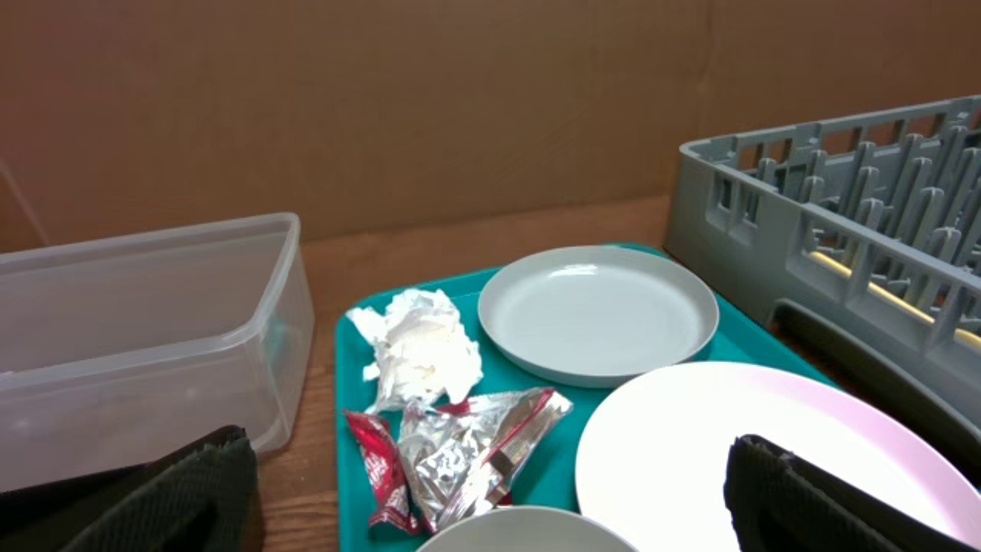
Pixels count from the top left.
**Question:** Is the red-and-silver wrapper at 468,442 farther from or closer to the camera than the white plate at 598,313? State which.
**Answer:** closer

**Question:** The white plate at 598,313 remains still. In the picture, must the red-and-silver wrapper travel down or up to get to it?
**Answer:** up

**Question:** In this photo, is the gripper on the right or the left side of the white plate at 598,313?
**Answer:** left

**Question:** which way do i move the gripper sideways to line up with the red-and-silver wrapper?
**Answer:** left

